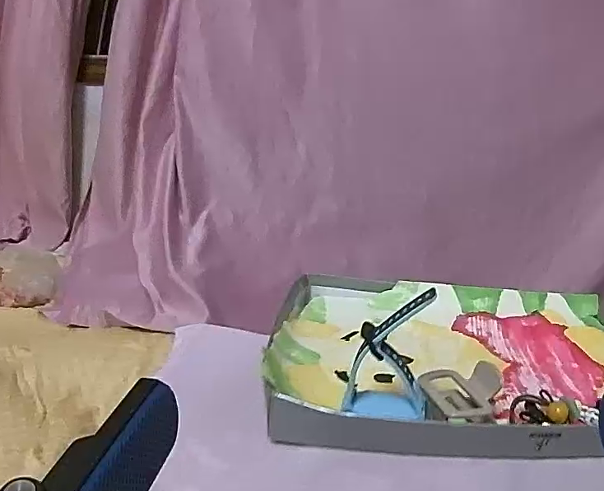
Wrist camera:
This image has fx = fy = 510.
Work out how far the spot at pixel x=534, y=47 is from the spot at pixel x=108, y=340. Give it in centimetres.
109.7 centimetres.
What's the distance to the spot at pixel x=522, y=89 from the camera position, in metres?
1.043 metres.
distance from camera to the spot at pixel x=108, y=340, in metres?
0.875 metres.
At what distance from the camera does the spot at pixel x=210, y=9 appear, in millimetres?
1030 millimetres.
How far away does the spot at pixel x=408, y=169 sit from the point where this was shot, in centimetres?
110.5 centimetres.
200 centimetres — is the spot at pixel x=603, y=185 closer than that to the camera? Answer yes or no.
Yes.
